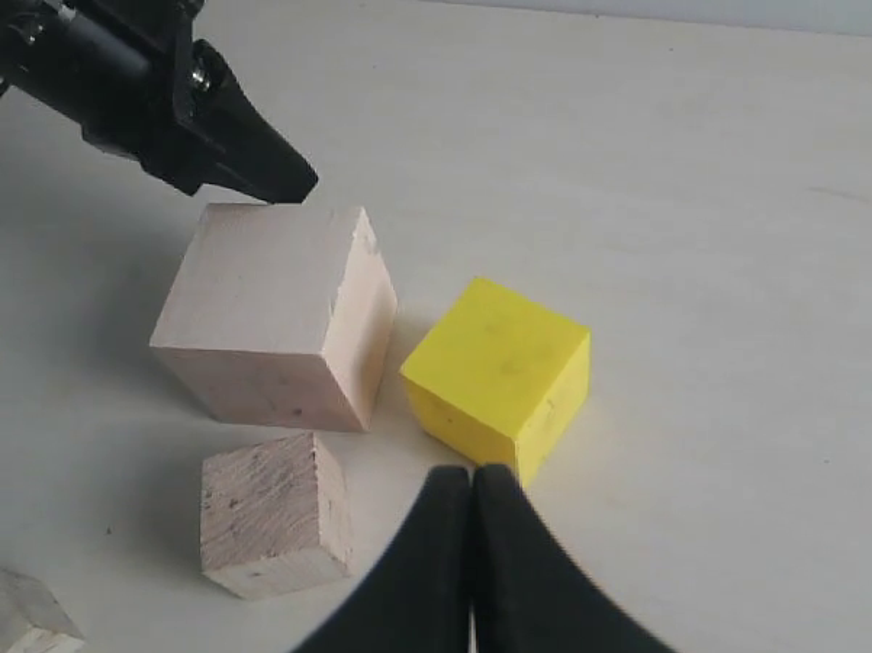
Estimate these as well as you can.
(1) Gripper aimed at the small wooden cube @ [276, 322], within 1 inch? Answer yes or no.
Solution: No
(2) For alignment with the medium wooden cube @ [39, 637], how should the TCP move sideways and vertically in the tool frame?
Solution: Left by 6.8 inches / down by 5.9 inches
(3) Sideways distance, fingertips to the yellow cube @ [498, 376]?
Solution: Right by 0.6 inches
